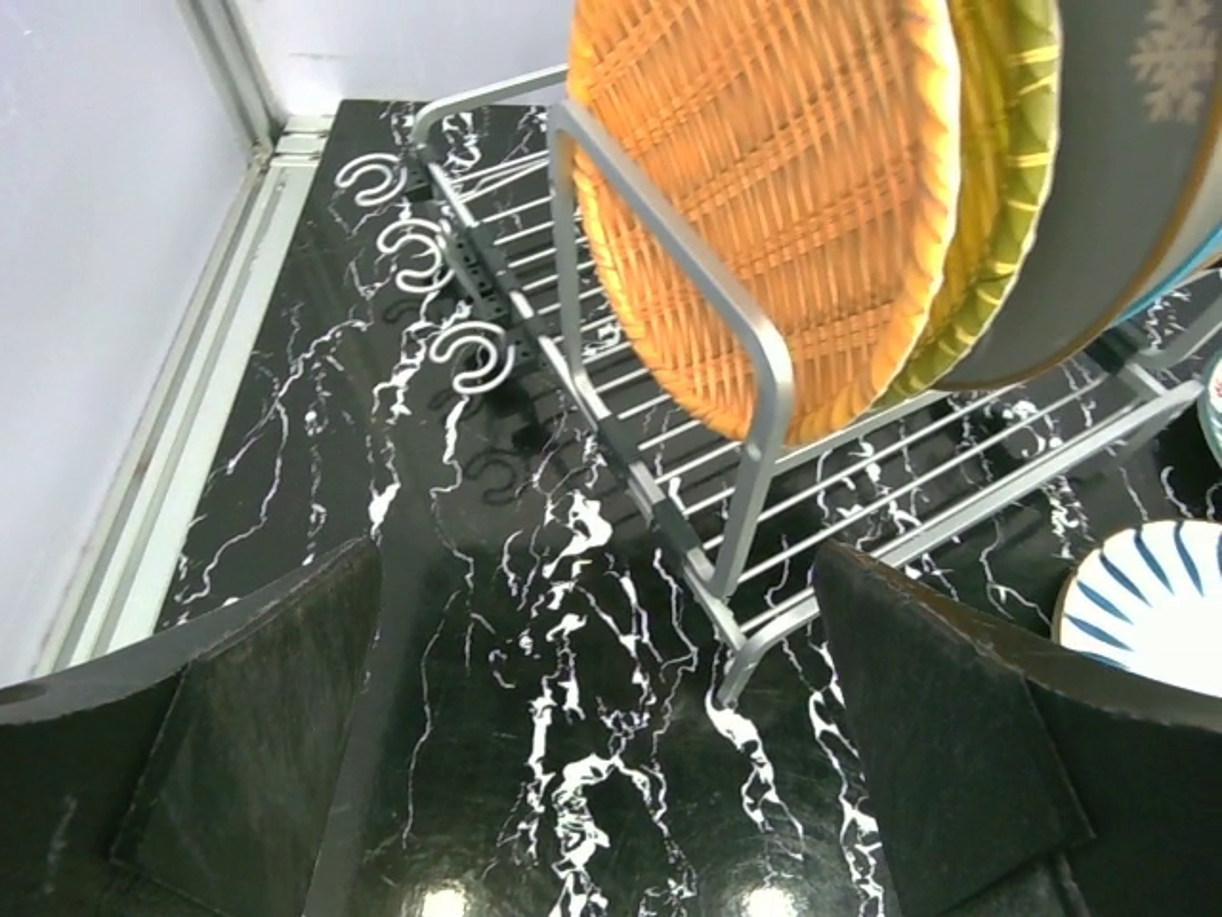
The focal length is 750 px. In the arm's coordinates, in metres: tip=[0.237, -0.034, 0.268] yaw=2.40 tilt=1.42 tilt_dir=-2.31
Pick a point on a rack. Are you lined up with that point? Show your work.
Rack: pixel (715, 488)
Going straight down, the gripper lands at: (597, 781)
Gap right in the image ≈ 0.069 m
Gap up in the image ≈ 0.170 m
Image right, in the arm's axes = (cos(yaw), sin(yaw)) = (cos(2.40), sin(2.40)) = (-0.737, 0.675)
Image up, in the arm's axes = (-sin(yaw), cos(yaw)) = (-0.675, -0.737)
Move = gap right · image right + gap up · image up = 0.069 · (-0.737, 0.675) + 0.170 · (-0.675, -0.737) = (-0.166, -0.079) m
New position = tip + move = (0.237, -0.034) + (-0.166, -0.079) = (0.071, -0.113) m
Distance to move = √((-0.166)² + (-0.079)²) = 0.184 m
Lined up (within 0.02 m)? 0.184 ≥ 0.02, so no
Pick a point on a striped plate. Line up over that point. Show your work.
Striped plate: pixel (1138, 610)
Going straight down, the gripper lands at: (597, 781)
Gap right in the image ≈ 0.306 m
Gap up in the image ≈ 0.093 m
Image right, in the arm's axes = (cos(yaw), sin(yaw)) = (cos(2.40), sin(2.40)) = (-0.737, 0.675)
Image up, in the arm's axes = (-sin(yaw), cos(yaw)) = (-0.675, -0.737)
Move = gap right · image right + gap up · image up = 0.306 · (-0.737, 0.675) + 0.093 · (-0.675, -0.737) = (-0.288, 0.138) m
New position = tip + move = (0.237, -0.034) + (-0.288, 0.138) = (-0.051, 0.104) m
Distance to move = √((-0.288)² + 0.138²) = 0.319 m
Lined up before moving (within 0.02 m)? 0.319 ≥ 0.02, so no
